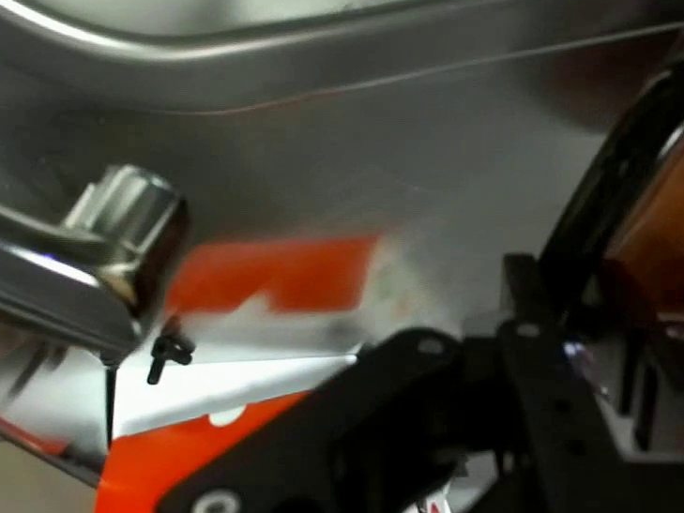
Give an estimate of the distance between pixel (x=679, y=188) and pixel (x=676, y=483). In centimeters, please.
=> 7.9 cm
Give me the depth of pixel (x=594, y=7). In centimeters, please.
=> 17.5 cm
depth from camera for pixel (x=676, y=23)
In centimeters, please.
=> 17.5 cm
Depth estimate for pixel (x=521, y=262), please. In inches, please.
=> 6.2 in
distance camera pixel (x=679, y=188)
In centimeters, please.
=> 14.5 cm
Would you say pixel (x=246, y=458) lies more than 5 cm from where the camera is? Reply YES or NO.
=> YES
